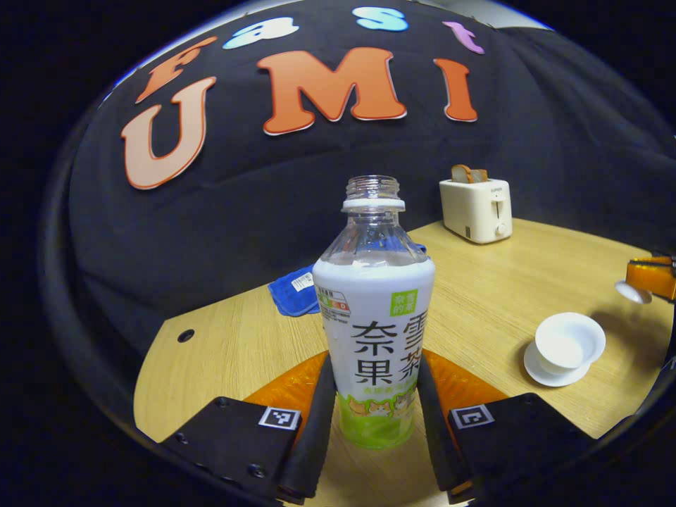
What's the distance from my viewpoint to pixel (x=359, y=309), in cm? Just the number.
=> 8.6
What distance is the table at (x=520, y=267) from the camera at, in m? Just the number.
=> 0.347
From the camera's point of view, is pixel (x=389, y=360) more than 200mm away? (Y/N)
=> N.
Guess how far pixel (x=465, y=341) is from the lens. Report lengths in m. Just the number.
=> 0.241
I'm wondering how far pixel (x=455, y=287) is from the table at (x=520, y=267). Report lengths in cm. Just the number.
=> 16.3
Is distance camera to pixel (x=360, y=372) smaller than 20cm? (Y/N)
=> Y.
